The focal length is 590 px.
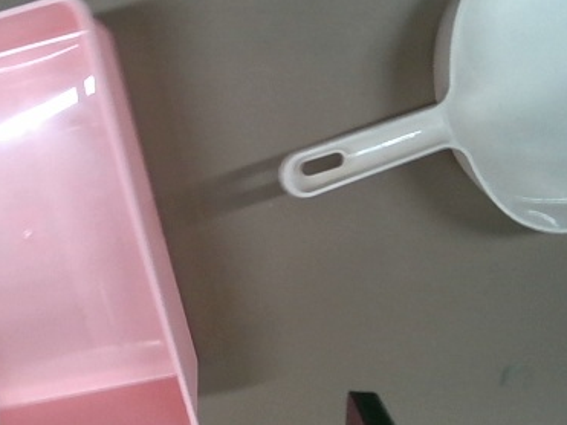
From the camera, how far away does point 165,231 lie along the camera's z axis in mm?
485

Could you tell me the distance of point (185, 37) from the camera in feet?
1.49

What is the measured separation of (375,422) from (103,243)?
389 millimetres

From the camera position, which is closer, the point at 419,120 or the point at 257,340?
the point at 419,120

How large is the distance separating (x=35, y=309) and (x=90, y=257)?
7.0 cm

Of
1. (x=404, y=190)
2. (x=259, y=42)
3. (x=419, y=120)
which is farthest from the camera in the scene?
(x=404, y=190)

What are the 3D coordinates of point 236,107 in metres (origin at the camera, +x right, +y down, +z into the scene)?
(-0.038, -0.083, 0.467)

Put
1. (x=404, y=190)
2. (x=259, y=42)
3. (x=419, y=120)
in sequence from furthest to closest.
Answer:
1. (x=404, y=190)
2. (x=259, y=42)
3. (x=419, y=120)

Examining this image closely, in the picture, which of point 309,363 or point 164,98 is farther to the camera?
point 309,363

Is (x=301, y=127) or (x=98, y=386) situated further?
(x=98, y=386)

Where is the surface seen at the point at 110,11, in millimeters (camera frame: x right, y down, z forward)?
(-134, -156, 444)

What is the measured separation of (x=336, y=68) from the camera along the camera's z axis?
0.47 metres

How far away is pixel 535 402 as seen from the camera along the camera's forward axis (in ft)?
1.77

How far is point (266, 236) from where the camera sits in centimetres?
49.2

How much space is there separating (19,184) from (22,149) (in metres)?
0.03

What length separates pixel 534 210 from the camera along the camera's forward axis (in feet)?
1.61

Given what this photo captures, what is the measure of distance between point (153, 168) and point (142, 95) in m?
0.06

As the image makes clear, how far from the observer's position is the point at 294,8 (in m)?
0.45

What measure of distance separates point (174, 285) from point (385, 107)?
221 millimetres

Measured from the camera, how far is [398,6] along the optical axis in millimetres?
459

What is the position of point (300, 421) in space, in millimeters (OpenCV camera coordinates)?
(14, 184, 531)

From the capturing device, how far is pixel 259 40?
45.7 centimetres

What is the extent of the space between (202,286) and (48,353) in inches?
5.97
